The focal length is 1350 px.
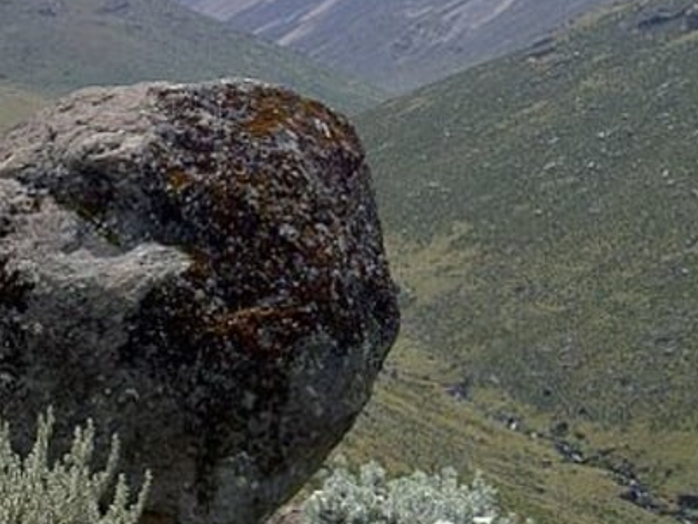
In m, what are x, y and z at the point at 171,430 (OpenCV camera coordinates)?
(-1.31, 1.25, 9.92)

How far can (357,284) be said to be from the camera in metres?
11.2

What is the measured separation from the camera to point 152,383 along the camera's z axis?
988cm

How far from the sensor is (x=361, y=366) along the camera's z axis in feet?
36.0

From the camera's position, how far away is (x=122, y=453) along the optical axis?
388 inches

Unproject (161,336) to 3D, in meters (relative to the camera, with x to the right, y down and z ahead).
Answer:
(-1.40, 0.56, 9.95)

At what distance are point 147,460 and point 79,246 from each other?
1795mm

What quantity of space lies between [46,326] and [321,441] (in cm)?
237

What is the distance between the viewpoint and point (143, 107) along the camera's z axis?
11.4 m

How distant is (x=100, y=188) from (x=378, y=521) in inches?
167

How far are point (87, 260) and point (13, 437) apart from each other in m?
1.47

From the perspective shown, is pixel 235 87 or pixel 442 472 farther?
pixel 235 87

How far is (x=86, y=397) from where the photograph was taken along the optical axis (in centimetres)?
991

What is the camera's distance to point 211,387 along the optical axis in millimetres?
9973

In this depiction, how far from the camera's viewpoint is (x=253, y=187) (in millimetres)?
10892

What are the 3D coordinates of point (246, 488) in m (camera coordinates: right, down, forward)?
(-0.78, 1.72, 10.24)

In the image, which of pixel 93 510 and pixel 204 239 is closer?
pixel 93 510

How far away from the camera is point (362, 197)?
12141 mm

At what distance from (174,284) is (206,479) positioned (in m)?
1.48

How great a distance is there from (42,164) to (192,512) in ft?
10.7

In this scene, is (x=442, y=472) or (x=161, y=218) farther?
(x=161, y=218)
